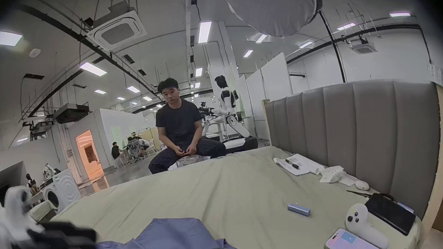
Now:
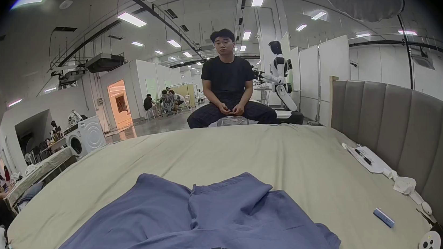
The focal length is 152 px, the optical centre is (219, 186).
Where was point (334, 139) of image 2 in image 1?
[269, 156]
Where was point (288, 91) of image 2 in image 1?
[239, 120]
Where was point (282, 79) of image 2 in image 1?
[231, 110]
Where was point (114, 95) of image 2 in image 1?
[82, 146]
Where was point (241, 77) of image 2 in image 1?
[190, 119]
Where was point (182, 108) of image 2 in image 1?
[149, 152]
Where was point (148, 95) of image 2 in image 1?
[114, 144]
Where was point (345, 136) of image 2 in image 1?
[281, 150]
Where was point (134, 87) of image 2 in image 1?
[100, 136]
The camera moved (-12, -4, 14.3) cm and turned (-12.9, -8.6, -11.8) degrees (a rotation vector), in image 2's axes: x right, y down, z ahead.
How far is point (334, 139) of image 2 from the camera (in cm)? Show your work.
Same point in image 1: (269, 156)
Lens distortion: too large to triangulate
Estimated depth ≈ 60.2 cm
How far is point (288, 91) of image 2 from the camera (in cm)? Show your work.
Same point in image 1: (239, 120)
Lens distortion: too large to triangulate
Estimated depth ≈ 201.2 cm
